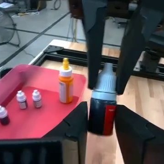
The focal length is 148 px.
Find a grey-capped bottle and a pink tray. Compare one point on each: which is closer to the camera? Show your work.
Grey-capped bottle: pixel (102, 101), depth ≈ 9.7 cm
Pink tray: pixel (40, 115), depth ≈ 34.2 cm
Compare the depths: 9.7 < 34.2
Closer: grey-capped bottle
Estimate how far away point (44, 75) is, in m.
0.390
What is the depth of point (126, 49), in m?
0.102
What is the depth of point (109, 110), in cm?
9.8
